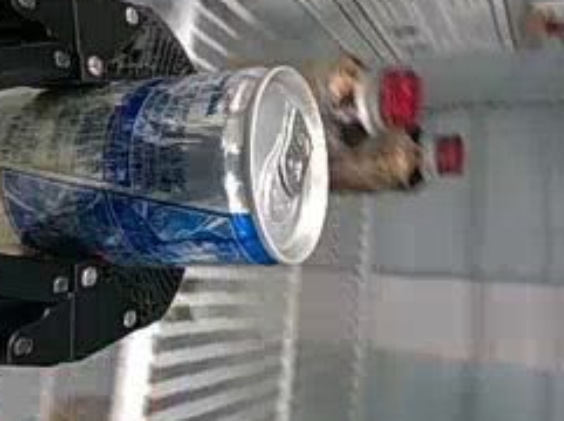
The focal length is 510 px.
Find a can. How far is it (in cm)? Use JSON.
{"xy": [157, 171], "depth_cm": 12.0}
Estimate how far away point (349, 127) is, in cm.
31.0
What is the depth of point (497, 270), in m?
0.554
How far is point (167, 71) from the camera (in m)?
0.163
